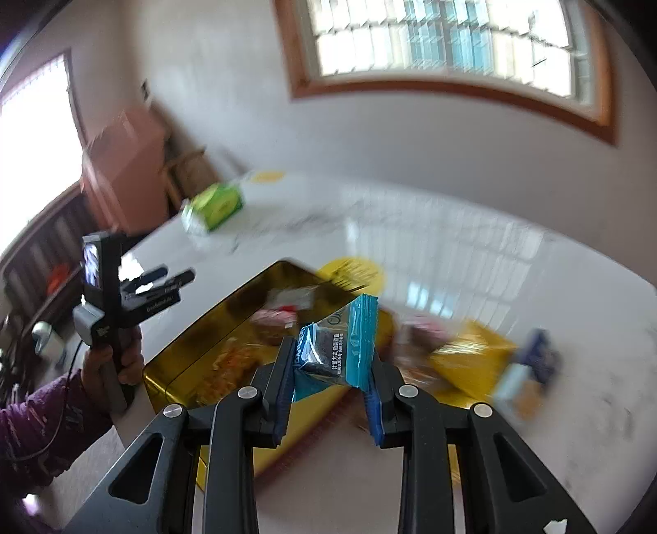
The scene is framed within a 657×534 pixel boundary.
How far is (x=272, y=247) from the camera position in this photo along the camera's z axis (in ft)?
1.444

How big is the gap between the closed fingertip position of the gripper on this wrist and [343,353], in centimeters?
3.5

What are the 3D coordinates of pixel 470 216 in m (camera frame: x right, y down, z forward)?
(0.285, -0.124, 0.435)

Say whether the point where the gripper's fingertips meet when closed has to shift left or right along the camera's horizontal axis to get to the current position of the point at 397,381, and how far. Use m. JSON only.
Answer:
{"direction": "right", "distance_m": 0.025}

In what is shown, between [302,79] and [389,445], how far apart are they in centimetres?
144.0

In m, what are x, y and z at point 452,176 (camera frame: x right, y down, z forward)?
(0.537, -0.440, 0.924)

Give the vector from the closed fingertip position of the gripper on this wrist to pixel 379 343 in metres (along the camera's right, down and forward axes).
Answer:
(0.048, 0.023, 0.097)

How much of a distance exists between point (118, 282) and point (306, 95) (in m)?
1.222

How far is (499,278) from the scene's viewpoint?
310 millimetres

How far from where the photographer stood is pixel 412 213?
0.464 metres

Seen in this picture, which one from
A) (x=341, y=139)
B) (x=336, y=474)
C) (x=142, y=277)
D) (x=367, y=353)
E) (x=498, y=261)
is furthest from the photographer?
(x=341, y=139)

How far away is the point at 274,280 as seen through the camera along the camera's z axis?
334mm

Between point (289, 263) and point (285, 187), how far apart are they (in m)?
0.406

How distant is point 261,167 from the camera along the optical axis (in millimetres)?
1481

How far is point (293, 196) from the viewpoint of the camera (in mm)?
597

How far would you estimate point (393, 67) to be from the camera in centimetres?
87.6

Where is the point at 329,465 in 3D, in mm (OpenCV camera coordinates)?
(2, 165, 180)

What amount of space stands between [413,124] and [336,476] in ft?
3.716

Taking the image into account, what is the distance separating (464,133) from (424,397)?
1068 mm

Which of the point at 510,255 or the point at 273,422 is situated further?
the point at 510,255

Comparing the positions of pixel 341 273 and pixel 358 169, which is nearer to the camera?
pixel 341 273

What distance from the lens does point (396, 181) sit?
1090 mm

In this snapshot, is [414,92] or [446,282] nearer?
[446,282]

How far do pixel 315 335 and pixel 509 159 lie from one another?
42.58 inches

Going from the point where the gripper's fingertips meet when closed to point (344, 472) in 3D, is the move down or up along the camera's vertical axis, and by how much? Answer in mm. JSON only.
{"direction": "down", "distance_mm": 132}

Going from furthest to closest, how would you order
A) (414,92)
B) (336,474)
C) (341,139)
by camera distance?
1. (341,139)
2. (414,92)
3. (336,474)

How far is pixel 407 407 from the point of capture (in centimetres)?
7.0
